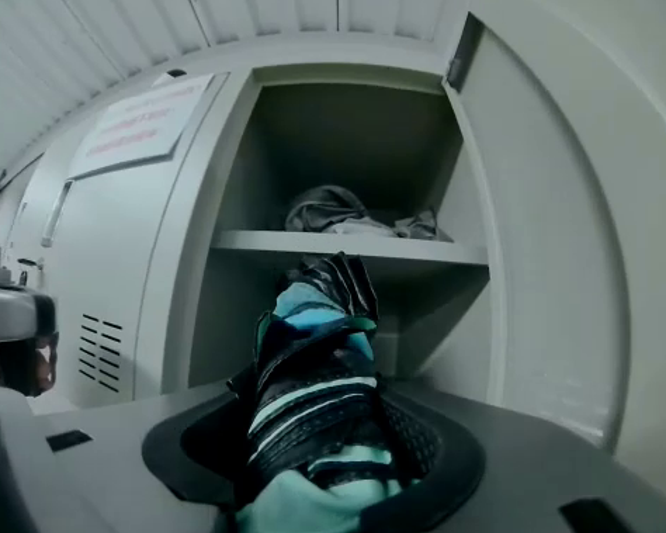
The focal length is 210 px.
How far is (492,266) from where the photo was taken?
15.3cm

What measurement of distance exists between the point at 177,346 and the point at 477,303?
299mm

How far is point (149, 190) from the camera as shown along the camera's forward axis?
0.515 ft

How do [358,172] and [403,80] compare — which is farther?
[358,172]

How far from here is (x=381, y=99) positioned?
248 mm

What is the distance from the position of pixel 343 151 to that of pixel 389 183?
11.9cm

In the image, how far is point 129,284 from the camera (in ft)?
0.440

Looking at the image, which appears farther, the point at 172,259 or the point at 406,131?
the point at 406,131

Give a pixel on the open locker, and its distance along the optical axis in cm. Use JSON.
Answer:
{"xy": [434, 179], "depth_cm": 34.9}

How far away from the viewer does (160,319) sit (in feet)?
0.421

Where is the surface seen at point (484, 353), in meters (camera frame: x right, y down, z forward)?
(0.159, 0.090, 0.187)

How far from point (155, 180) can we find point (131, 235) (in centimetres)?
5.9

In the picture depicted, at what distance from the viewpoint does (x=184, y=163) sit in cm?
16.4

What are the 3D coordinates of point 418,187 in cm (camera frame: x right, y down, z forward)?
(17.0, -15.7, 39.6)

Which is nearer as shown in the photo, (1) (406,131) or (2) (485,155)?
(2) (485,155)

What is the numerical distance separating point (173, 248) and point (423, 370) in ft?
1.315

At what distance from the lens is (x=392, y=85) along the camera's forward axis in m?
0.227

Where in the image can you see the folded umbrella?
(311, 381)

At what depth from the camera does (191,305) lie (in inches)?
6.02

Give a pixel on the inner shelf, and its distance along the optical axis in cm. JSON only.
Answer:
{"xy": [350, 246], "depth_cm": 19.8}
